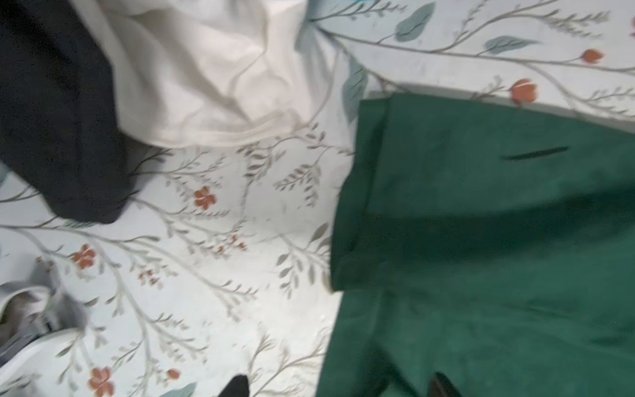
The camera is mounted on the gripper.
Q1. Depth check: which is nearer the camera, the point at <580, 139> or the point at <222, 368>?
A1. The point at <580, 139>.

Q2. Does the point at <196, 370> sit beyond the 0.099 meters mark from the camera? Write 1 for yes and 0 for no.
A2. 1

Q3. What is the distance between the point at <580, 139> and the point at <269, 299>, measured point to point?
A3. Approximately 0.191 meters.

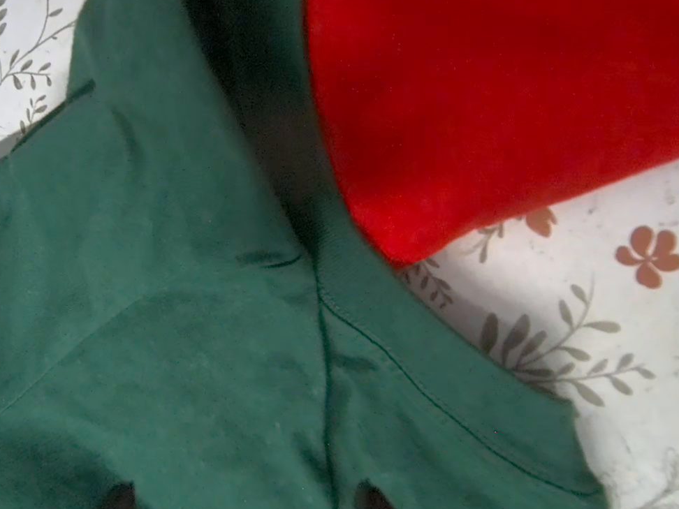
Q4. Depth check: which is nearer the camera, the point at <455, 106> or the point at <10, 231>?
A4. The point at <455, 106>.

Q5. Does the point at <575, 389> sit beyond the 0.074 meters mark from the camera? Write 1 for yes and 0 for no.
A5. 1

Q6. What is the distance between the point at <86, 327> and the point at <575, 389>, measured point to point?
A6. Approximately 0.176 meters.

